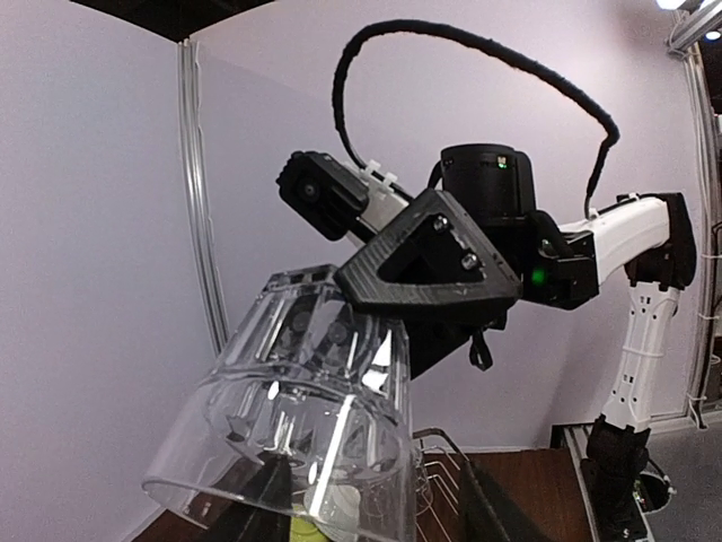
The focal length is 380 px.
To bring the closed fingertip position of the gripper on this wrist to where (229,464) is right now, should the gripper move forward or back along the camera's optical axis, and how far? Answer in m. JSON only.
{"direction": "back", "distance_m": 0.019}

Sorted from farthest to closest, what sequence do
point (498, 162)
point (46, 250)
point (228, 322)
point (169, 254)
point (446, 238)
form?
point (228, 322) → point (169, 254) → point (46, 250) → point (498, 162) → point (446, 238)

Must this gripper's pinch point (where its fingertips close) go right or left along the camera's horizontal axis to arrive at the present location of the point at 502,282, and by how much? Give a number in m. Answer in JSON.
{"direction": "right", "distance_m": 0.055}

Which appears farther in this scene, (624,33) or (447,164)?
(624,33)

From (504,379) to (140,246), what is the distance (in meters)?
0.73

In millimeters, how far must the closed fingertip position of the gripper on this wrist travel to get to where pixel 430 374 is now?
635

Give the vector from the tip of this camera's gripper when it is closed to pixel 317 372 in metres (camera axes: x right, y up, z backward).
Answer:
(-0.016, 0.029, -0.008)

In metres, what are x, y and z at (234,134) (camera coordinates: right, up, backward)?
(-0.289, 0.312, -0.727)

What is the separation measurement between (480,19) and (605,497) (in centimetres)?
81.3

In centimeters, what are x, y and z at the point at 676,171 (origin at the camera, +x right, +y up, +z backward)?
(55.1, 20.1, -51.1)

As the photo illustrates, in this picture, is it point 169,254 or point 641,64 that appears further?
point 169,254

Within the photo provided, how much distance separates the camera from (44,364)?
1.339ft

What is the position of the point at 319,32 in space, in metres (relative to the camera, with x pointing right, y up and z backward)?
(-0.101, 0.496, -0.638)

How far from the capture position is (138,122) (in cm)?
60.7

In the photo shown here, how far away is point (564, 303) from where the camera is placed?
0.27 metres

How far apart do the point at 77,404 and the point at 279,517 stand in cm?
60.3

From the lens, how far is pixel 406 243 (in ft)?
0.50

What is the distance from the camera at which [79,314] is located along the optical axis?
0.48m

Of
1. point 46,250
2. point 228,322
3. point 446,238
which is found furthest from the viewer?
point 228,322

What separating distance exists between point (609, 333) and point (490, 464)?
323mm

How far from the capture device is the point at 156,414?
60.9cm

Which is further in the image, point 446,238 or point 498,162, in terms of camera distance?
point 498,162

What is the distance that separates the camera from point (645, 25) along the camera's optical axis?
0.47 m

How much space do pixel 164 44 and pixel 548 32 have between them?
797 millimetres

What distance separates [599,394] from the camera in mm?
622

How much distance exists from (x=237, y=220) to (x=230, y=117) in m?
0.23

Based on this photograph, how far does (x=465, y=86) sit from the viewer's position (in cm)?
59.5
